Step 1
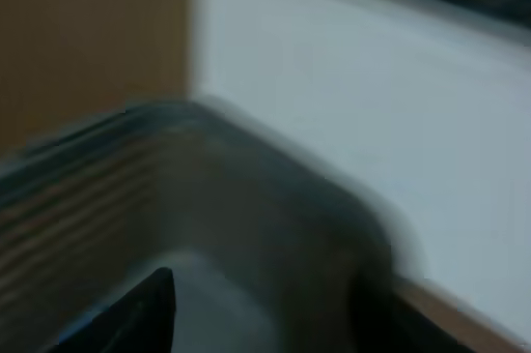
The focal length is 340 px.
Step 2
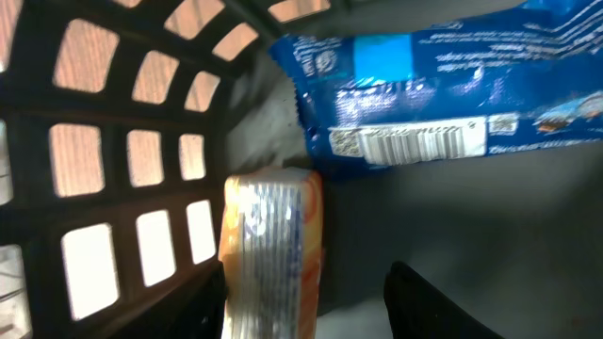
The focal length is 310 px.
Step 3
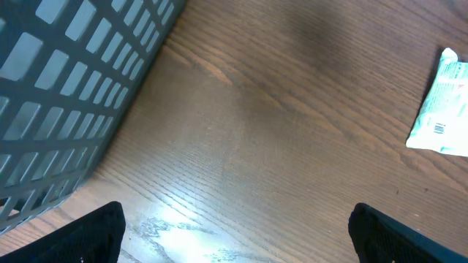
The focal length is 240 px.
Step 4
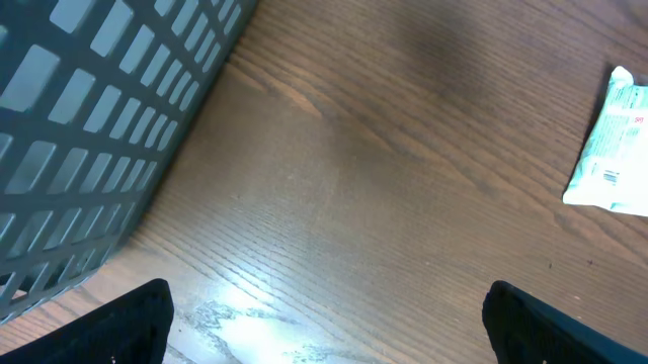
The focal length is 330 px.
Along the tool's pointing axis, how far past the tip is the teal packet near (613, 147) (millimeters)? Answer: About 219mm, forward only.
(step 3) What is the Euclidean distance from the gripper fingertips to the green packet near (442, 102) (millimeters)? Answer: approx 349mm
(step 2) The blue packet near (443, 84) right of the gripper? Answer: Yes
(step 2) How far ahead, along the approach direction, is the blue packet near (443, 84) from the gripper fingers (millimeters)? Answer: I'd say 17mm.
